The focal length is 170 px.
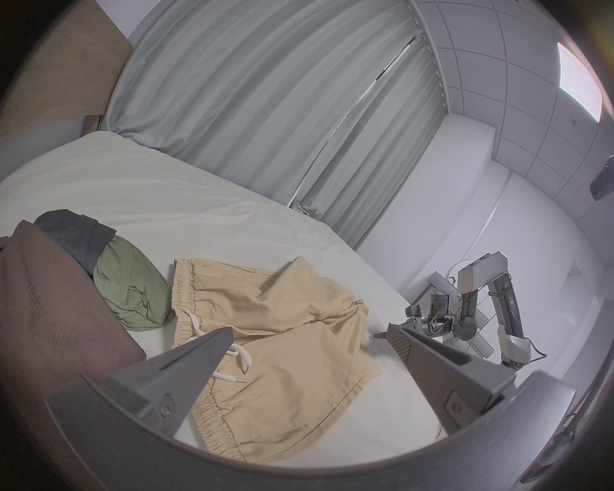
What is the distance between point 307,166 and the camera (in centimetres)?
125.0

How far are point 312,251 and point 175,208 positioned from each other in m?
0.555

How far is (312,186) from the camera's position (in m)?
1.433

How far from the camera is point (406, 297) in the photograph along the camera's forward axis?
2.151 m

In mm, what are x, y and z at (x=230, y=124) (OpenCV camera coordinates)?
(-460, -728, 804)

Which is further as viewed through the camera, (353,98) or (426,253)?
(426,253)

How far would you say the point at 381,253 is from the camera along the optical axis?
2.217 meters

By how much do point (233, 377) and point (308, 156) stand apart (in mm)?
1352

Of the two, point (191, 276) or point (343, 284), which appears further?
point (343, 284)

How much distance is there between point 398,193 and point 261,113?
198.4cm

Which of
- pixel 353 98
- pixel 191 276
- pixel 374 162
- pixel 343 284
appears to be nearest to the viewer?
pixel 191 276

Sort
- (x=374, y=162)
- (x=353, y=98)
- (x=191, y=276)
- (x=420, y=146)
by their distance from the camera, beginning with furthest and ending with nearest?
(x=420, y=146)
(x=374, y=162)
(x=353, y=98)
(x=191, y=276)

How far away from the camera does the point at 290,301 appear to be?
0.264 m

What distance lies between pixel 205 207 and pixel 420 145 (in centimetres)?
251.5

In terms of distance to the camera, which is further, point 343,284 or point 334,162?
point 334,162

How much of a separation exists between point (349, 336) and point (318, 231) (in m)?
0.919

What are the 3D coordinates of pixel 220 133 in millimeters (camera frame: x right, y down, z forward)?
(-519, -674, 808)

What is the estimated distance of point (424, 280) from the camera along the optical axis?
2.079 metres

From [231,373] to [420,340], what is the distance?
0.211 meters

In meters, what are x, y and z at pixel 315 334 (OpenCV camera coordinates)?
(0.018, 0.178, 0.307)

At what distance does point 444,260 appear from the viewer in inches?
78.19

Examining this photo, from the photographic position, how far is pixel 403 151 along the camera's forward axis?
163.8 centimetres

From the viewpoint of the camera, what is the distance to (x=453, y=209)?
178.6 cm
